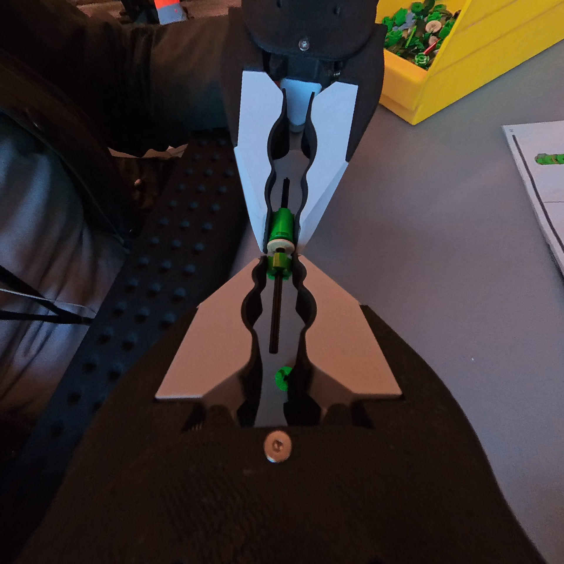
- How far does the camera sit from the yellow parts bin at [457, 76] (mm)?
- Roughly 219 mm
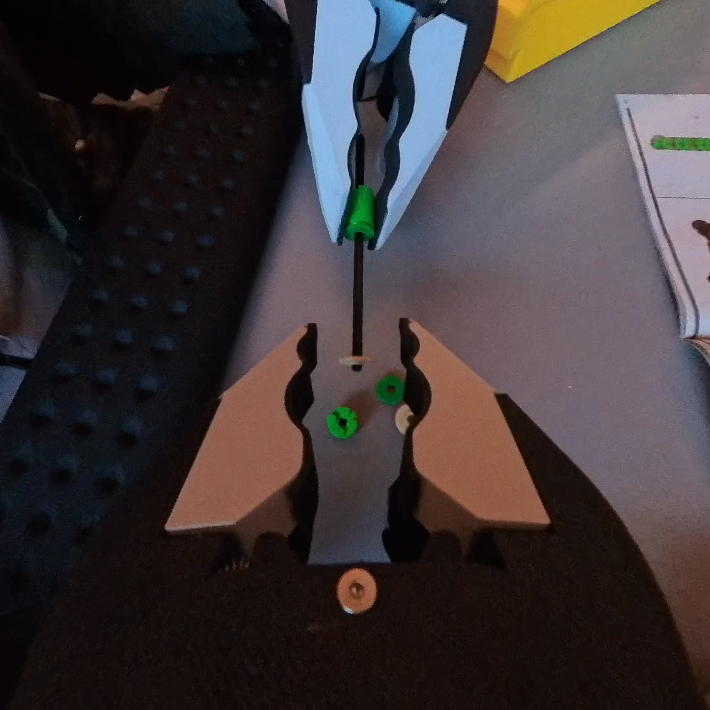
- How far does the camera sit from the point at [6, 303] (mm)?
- Roughly 230 mm
